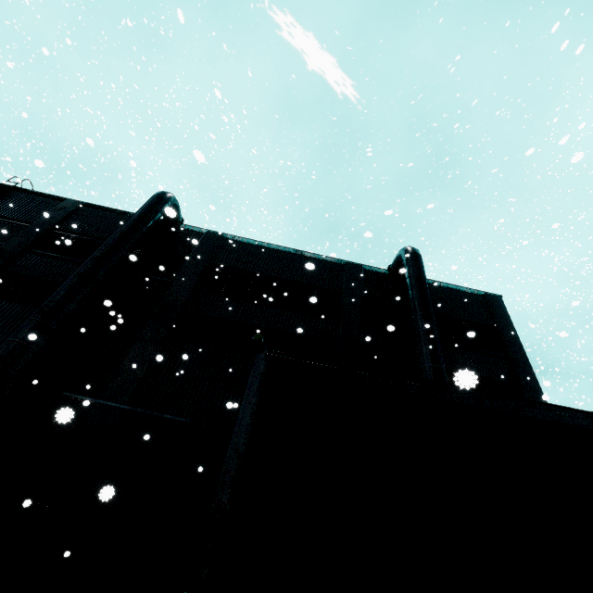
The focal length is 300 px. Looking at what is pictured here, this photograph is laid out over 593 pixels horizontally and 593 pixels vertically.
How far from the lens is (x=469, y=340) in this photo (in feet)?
47.7

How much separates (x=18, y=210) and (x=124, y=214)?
5064 mm

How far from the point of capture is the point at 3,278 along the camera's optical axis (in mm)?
12664

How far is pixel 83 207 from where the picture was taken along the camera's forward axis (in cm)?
1661

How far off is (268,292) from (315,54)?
14.4 m

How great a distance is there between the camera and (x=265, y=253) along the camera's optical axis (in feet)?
53.6

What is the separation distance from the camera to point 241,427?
3.07 metres

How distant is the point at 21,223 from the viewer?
590 inches

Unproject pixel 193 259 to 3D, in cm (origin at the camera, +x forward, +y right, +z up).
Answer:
(1486, -518, 183)

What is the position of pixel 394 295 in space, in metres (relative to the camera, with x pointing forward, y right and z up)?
(15.70, 5.17, 0.07)

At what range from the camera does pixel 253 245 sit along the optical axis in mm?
16672

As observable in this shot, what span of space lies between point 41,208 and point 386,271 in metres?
19.1

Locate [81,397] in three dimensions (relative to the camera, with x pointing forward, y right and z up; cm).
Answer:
(973, -707, -333)

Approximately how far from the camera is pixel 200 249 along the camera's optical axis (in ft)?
50.6

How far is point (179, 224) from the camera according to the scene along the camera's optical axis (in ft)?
54.3
